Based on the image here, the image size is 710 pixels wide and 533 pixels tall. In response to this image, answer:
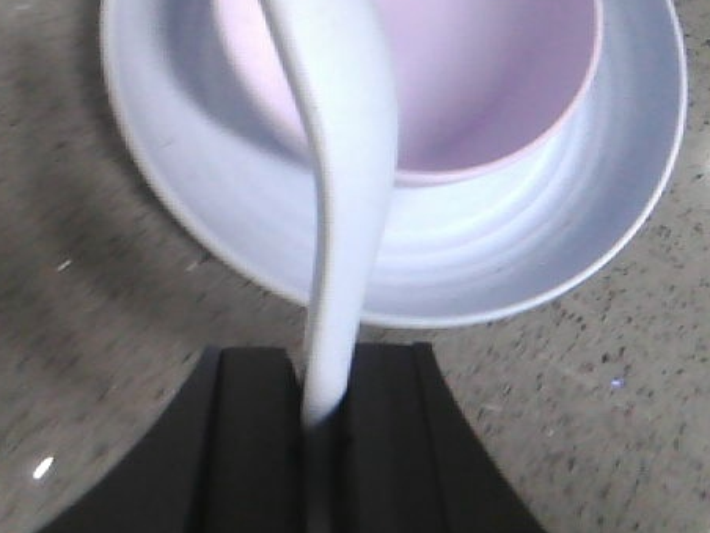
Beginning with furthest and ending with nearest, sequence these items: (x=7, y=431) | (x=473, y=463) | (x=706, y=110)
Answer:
(x=706, y=110)
(x=7, y=431)
(x=473, y=463)

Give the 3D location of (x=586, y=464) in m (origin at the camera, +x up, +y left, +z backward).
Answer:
(-0.072, -0.085, -0.299)

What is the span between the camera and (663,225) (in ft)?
1.090

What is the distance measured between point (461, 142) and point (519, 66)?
1.42 inches

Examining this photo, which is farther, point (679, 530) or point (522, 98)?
point (679, 530)

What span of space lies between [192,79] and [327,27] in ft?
0.644

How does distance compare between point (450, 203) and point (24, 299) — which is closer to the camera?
point (24, 299)

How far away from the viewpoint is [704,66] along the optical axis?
35.5cm

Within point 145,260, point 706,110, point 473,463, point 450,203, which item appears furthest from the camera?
point 706,110

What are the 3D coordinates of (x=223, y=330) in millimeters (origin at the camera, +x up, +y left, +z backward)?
(-23, 48, -283)

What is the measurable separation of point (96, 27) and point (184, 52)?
0.134 feet

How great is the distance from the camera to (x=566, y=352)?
1.014 ft

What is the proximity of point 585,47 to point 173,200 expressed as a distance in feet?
0.491

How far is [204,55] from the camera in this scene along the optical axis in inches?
11.56

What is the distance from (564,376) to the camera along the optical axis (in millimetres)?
306

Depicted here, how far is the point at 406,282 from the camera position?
287 mm

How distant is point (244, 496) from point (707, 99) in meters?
0.327

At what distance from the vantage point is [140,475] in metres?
0.082

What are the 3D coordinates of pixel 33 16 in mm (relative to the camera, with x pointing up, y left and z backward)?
(99, 127, -297)

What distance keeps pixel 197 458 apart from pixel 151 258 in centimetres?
20.8

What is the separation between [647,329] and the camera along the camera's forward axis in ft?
1.043

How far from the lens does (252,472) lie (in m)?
0.090

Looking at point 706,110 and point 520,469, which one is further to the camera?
point 706,110
